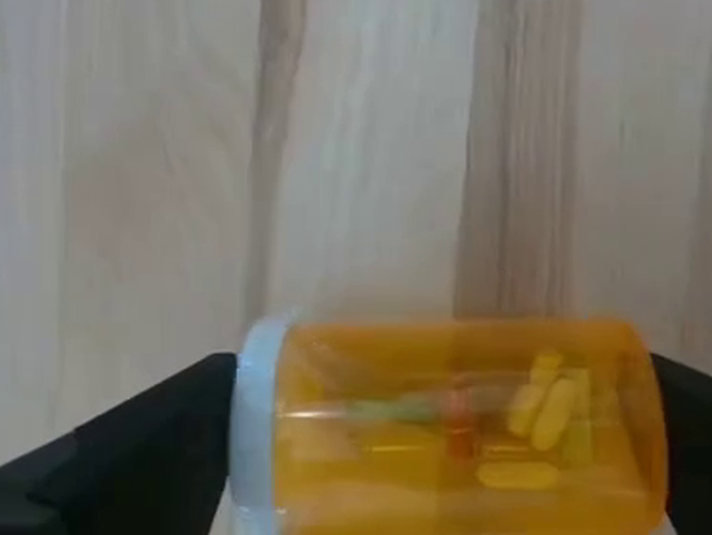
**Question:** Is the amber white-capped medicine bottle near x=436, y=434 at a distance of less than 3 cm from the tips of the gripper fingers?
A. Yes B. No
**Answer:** A

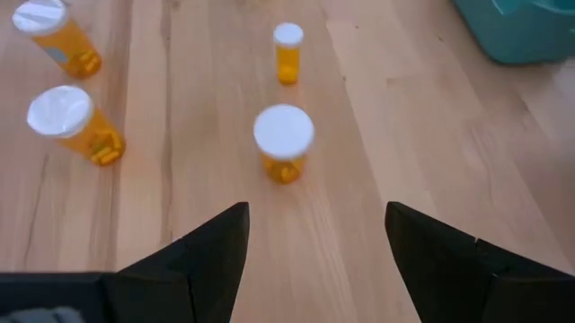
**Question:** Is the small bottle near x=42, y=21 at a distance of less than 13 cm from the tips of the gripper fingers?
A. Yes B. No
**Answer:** B

